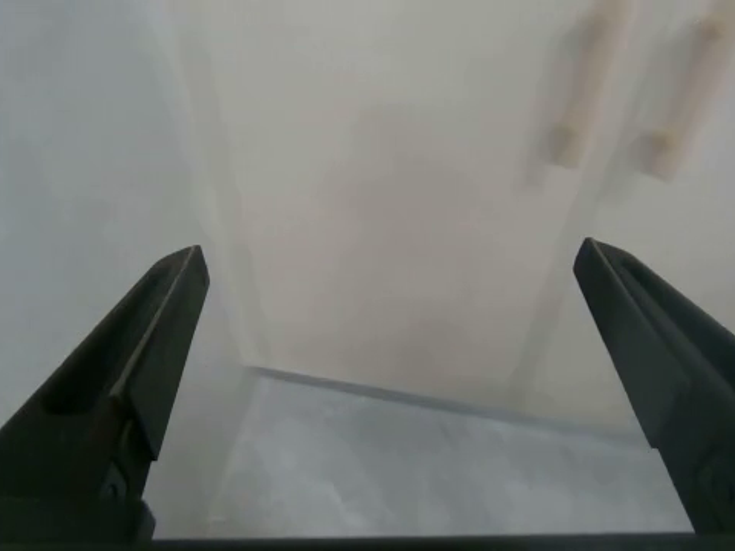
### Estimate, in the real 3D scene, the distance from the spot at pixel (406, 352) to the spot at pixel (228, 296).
The distance separating the spot at pixel (406, 352) and the spot at pixel (228, 296) is roughly 0.259 m.

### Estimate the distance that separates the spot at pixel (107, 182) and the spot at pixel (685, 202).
The 3D distance between the spot at pixel (107, 182) and the spot at pixel (685, 202) comes to 0.531 m.

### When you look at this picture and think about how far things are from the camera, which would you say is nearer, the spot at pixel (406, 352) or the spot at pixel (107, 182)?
Comparing the spot at pixel (406, 352) with the spot at pixel (107, 182), the nearer to the camera is the spot at pixel (107, 182).

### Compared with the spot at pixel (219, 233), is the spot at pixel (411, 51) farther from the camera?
no

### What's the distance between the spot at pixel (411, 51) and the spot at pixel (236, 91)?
The actual distance between the spot at pixel (411, 51) and the spot at pixel (236, 91) is close to 0.173 m.

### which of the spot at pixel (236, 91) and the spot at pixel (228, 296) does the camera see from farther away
Comparing the spot at pixel (236, 91) with the spot at pixel (228, 296), the object at greater depth is the spot at pixel (228, 296).

